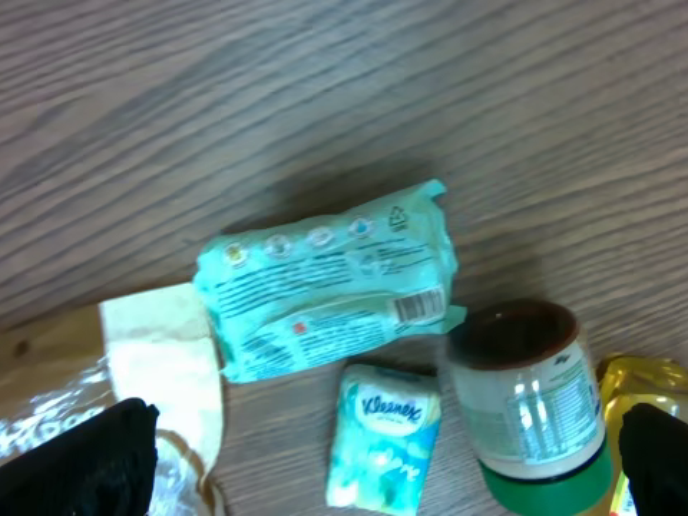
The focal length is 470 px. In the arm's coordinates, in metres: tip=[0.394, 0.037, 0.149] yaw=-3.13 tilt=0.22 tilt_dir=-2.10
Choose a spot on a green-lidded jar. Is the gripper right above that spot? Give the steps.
Green-lidded jar: at (523, 379)
Spot straight below the gripper: (370, 264)
Offset right in the image ≈ 0.062 m
Offset up in the image ≈ -0.040 m
Image right, in the arm's axes = (cos(yaw), sin(yaw)) = (cos(-3.13), sin(-3.13)) = (-1.000, -0.012)
Image up, in the arm's axes = (-sin(yaw), cos(yaw)) = (0.012, -1.000)
Move = offset right × image right + offset up × image up = 0.062 × (-1.000, -0.012) + (-0.040) × (0.012, -1.000) = (-0.062, 0.039) m
Target = tip + move = (0.394, 0.037) + (-0.062, 0.039) = (0.332, 0.076) m
Length of the move = √((-0.062)² + 0.039²) = 0.073 m
Lined up (within 0.02 m)? 0.073 ≥ 0.02, so no
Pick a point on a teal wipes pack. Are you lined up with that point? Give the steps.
Teal wipes pack: at (326, 285)
Spot straight below the gripper: (370, 264)
Offset right in the image ≈ -0.021 m
Offset up in the image ≈ -0.010 m
Image right, in the arm's axes = (cos(yaw), sin(yaw)) = (cos(-3.13), sin(-3.13)) = (-1.000, -0.012)
Image up, in the arm's axes = (-sin(yaw), cos(yaw)) = (0.012, -1.000)
Move = offset right × image right + offset up × image up = -0.021 × (-1.000, -0.012) + (-0.010) × (0.012, -1.000) = (0.021, 0.010) m
Target = tip + move = (0.394, 0.037) + (0.021, 0.010) = (0.415, 0.047) m
Length of the move = √(0.021² + 0.010²) = 0.023 m
Lined up (within 0.02 m)? 0.023 ≥ 0.02, so no
